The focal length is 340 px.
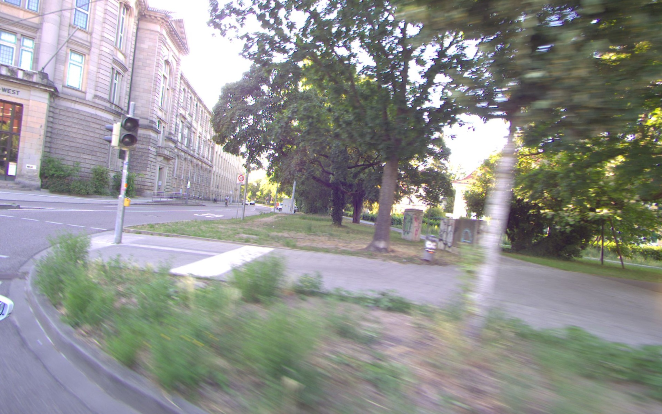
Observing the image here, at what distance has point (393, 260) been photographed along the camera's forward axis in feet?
33.4

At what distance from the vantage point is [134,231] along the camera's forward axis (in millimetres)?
10877

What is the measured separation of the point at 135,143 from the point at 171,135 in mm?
35221

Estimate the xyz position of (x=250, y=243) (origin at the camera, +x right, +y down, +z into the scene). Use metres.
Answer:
(-2.64, 0.85, 10.95)

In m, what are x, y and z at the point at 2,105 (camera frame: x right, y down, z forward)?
(-23.12, -7.44, 23.83)

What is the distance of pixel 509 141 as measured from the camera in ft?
12.0

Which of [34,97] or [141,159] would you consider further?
[141,159]

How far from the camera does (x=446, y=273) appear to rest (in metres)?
9.07

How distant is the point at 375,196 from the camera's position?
16.1m

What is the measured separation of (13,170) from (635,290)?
3359cm

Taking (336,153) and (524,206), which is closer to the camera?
(336,153)

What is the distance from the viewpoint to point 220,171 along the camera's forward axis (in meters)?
77.8

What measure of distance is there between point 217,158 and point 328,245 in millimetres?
65367

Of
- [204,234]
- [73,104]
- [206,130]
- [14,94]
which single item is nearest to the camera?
[204,234]

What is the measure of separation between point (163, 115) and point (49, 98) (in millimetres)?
14583

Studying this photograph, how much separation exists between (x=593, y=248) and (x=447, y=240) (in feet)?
80.1

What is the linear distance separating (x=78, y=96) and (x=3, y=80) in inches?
177

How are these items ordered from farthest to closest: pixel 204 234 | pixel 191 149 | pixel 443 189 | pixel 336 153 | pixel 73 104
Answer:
pixel 191 149
pixel 73 104
pixel 443 189
pixel 336 153
pixel 204 234

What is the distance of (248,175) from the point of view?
22873 mm

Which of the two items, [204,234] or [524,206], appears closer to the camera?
[204,234]

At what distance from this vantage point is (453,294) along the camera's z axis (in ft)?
21.7

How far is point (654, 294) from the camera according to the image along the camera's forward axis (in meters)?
9.51

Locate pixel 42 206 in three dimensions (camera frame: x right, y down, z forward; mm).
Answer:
(-13401, -423, 15705)
